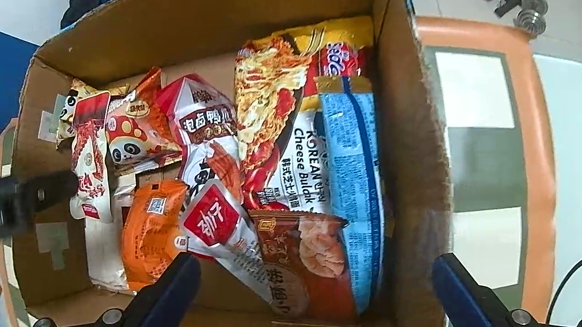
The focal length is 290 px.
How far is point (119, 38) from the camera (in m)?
0.191
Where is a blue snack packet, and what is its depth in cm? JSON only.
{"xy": [346, 100], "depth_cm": 16.3}
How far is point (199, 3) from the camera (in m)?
0.176
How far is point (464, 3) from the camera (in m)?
0.985
